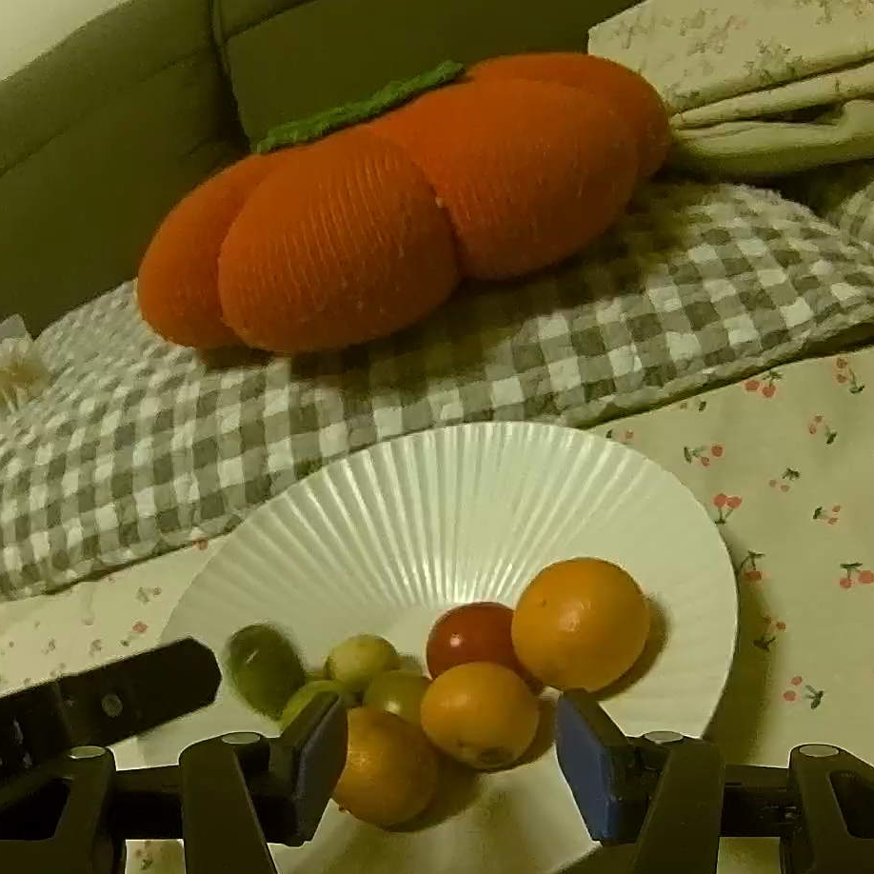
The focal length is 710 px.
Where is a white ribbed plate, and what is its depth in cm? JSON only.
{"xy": [451, 497], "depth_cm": 29.9}
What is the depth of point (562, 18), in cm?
62.5
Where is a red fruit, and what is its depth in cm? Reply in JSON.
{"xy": [473, 638], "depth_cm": 22.5}
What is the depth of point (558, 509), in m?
0.27
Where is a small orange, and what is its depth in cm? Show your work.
Position in the image: (478, 714)
Endpoints: (428, 689), (534, 739)
Apparent size = √((534 − 428)² + (739 − 689)²) = 117 px
Real size ≈ 3.5 cm
Distance = focal length × real size ÷ apparent size = 710 × 3.5 ÷ 117 = 21.2 cm
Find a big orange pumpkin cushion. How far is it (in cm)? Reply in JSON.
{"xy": [394, 201], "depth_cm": 31.3}
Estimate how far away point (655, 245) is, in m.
0.37
